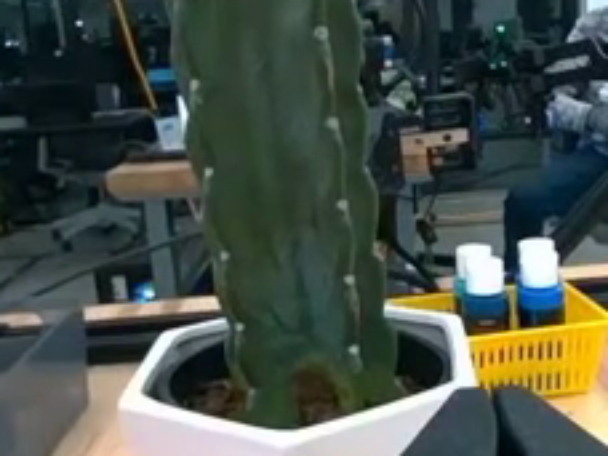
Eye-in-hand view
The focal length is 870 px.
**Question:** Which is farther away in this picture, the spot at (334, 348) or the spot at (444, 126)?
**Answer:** the spot at (444, 126)

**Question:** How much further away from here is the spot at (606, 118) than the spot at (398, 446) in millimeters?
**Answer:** about 1821 mm

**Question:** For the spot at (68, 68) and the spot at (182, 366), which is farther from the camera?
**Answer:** the spot at (68, 68)

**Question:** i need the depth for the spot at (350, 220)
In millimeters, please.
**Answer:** about 316 mm

